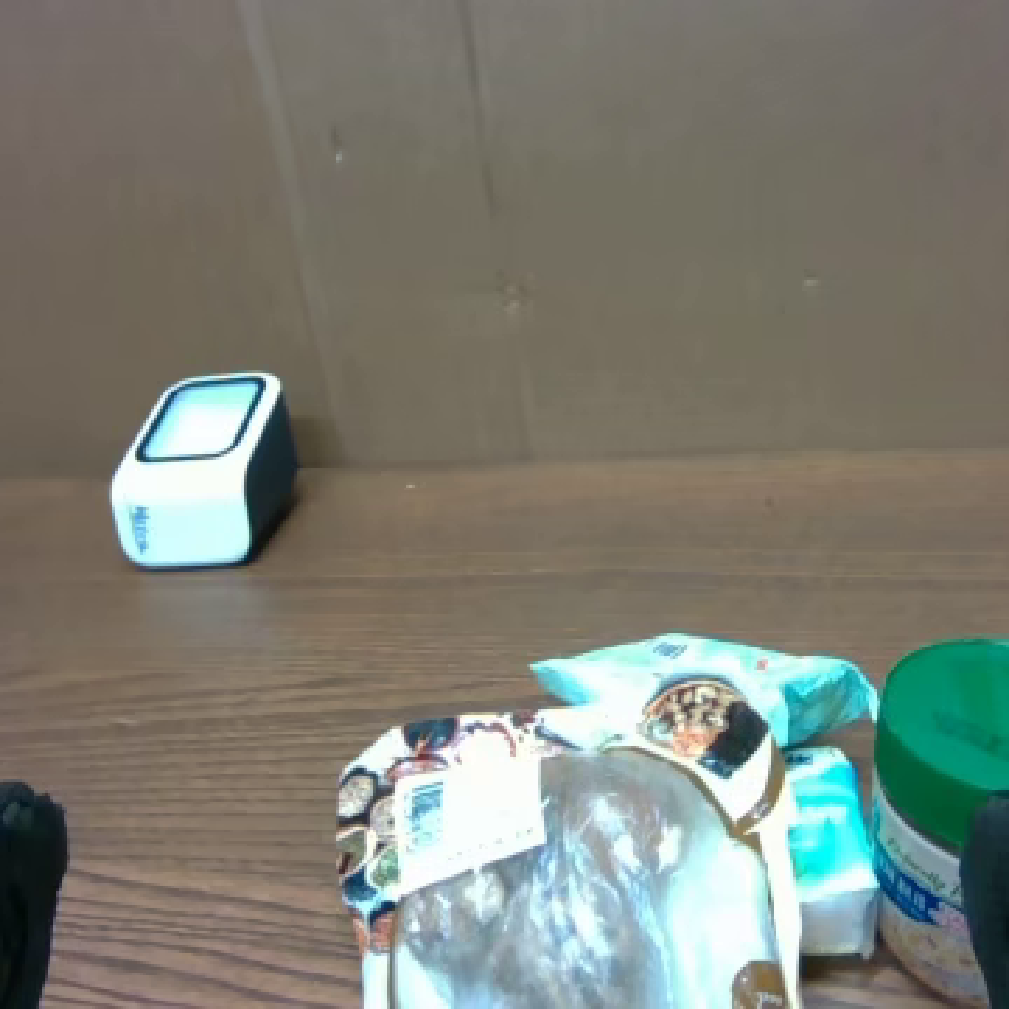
Question: Because of the scanner, which side of the frame is the safe lane, left or right?
Answer: Right

Question: If this photo were printed across a two-page spread, which page would the scanner be on, left or right?
Answer: Left

